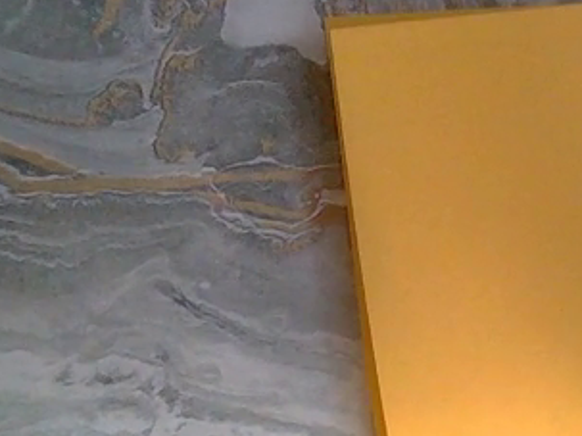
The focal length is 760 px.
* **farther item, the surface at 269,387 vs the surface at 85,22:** The surface at 269,387.
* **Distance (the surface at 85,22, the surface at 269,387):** 7.4 cm.
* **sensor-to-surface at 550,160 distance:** 16.4 cm.
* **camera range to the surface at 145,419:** 14.0 cm.
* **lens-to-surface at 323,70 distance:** 14.9 cm.
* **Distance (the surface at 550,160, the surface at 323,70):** 5.6 cm.
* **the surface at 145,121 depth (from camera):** 13.6 cm.
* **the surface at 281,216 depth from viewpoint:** 14.8 cm.
